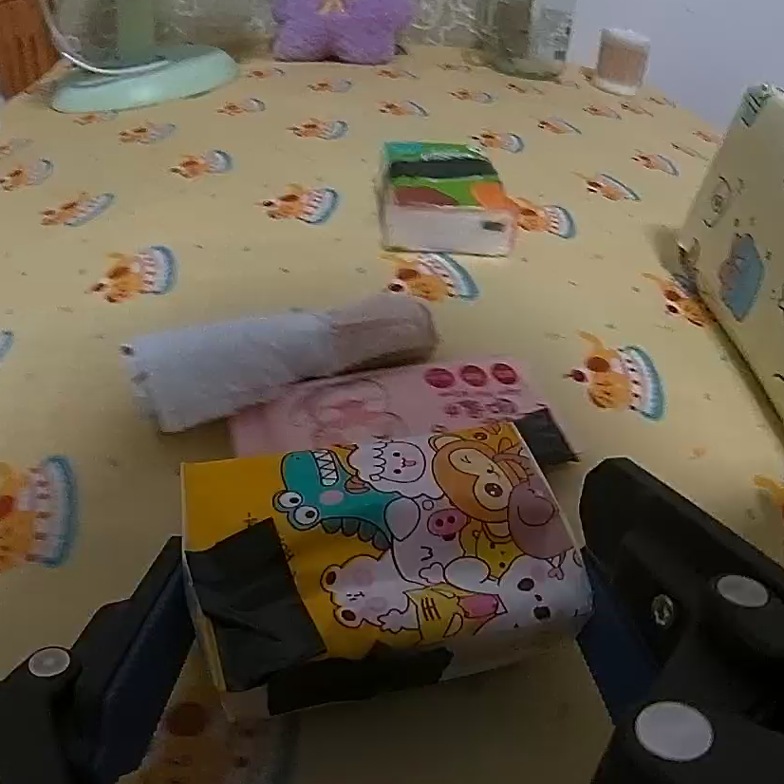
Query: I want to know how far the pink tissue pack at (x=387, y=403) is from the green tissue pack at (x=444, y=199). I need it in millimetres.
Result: 110 mm.
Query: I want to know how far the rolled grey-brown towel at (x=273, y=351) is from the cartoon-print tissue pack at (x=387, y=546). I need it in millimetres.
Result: 78 mm.
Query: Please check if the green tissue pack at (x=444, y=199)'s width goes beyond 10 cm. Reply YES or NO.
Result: NO.
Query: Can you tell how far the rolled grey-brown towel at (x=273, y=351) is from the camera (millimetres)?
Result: 162 mm.
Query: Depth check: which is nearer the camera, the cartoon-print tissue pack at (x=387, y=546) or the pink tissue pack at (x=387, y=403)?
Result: The cartoon-print tissue pack.
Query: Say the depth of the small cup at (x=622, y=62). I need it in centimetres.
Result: 51.1 cm.
